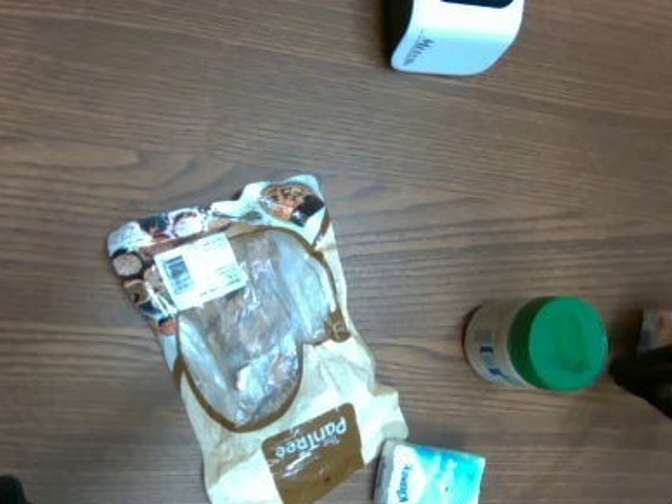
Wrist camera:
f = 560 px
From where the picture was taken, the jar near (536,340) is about 0.374 m away.
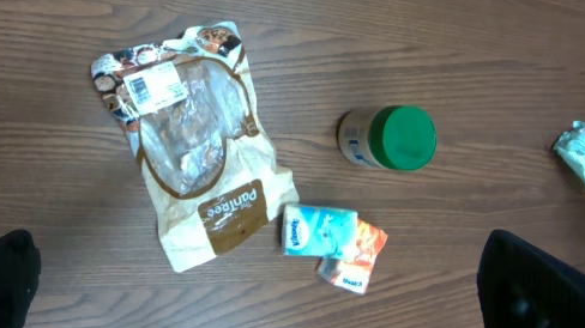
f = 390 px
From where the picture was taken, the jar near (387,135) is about 0.376 m away.
